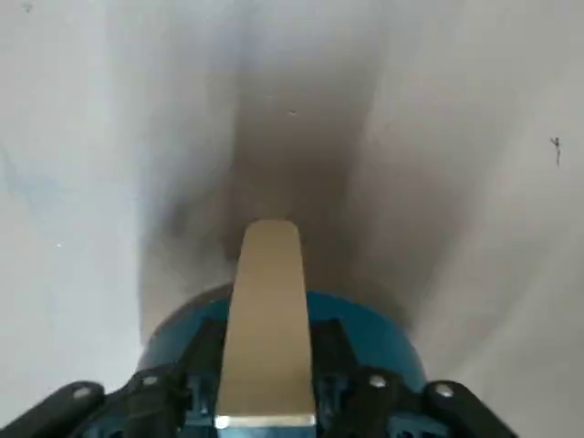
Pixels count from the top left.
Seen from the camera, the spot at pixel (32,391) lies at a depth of 10.8 inches.
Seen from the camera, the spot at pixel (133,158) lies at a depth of 7.4 inches.
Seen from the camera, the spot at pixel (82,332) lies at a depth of 9.8 inches.
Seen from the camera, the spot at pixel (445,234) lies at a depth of 9.5 inches.
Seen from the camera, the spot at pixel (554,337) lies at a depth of 12.6 inches.
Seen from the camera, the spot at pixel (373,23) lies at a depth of 6.5 inches.
